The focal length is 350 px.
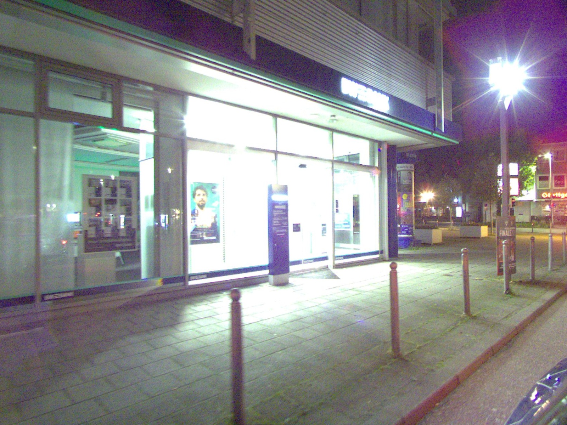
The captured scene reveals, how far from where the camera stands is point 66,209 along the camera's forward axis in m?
5.23

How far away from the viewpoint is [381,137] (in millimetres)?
10370

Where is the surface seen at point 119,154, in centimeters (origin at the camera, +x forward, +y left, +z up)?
(1118, 535, 182)

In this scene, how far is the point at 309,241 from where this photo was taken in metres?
12.5

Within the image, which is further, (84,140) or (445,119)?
(445,119)

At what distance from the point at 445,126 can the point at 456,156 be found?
5896 cm

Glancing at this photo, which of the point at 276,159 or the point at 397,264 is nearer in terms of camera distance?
the point at 276,159

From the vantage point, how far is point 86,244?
5.32 metres

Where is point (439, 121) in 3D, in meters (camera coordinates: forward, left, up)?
(9.47, -4.08, 2.31)

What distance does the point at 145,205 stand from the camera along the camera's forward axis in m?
6.87

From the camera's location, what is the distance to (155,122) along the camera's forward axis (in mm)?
6382

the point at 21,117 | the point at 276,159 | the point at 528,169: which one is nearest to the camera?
the point at 21,117

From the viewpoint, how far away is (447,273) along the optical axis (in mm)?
8248

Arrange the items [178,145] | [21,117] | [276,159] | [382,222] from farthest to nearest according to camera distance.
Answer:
[382,222]
[276,159]
[178,145]
[21,117]

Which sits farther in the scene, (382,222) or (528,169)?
(528,169)

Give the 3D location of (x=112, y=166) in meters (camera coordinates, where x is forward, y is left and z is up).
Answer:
(12.98, 6.48, 1.69)

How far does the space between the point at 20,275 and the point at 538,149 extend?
176 ft

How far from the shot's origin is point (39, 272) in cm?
502

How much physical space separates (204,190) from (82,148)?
5555mm

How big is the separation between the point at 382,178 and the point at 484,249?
20.4 feet

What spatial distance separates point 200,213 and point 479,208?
61.3 meters

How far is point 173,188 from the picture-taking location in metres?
6.06

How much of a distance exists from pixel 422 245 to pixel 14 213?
14112 millimetres
